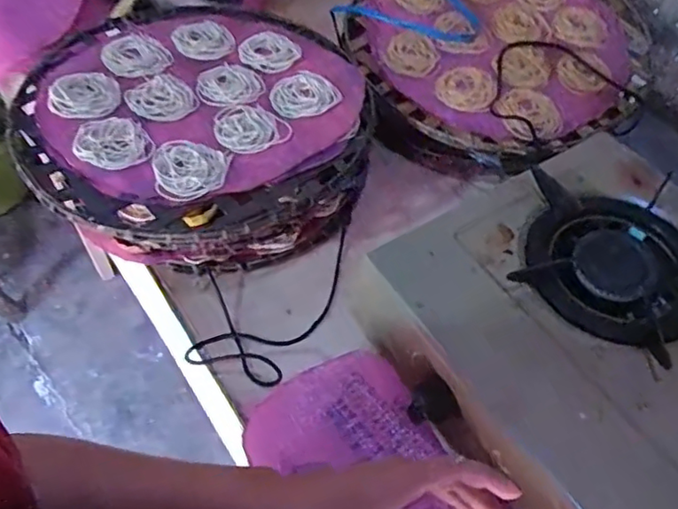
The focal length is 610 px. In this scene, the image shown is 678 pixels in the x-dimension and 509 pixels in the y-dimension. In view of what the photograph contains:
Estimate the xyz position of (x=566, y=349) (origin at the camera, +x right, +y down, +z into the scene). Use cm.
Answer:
(19.6, 8.2, 52.4)

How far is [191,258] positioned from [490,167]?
0.384 metres

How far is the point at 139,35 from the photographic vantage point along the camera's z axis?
79.0cm

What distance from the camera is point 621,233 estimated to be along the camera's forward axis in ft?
2.010

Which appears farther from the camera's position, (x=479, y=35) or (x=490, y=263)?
(x=479, y=35)

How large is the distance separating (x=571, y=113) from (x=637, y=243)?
23.1cm

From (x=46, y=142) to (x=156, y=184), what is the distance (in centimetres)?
14.9

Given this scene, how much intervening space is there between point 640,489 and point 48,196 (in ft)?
1.970

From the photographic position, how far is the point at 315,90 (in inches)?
28.99

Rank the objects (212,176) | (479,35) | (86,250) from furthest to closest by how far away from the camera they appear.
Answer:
(86,250) → (479,35) → (212,176)

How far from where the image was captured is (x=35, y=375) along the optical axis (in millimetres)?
1639

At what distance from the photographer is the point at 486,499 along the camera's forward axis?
409 millimetres

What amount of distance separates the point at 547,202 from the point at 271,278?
315 mm

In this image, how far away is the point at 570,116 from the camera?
76.4 cm

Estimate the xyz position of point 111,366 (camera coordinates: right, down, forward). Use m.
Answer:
(-0.611, 0.301, 1.658)

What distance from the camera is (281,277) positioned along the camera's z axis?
70.5 centimetres

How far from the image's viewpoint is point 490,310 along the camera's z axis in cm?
55.3

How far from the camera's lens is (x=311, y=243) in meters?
0.735

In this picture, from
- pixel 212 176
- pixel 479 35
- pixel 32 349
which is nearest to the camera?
pixel 212 176

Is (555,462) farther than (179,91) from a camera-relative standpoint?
No

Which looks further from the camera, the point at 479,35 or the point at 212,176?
the point at 479,35

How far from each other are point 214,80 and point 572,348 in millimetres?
513

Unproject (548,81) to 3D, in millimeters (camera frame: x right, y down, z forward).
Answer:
(272, -225, 789)
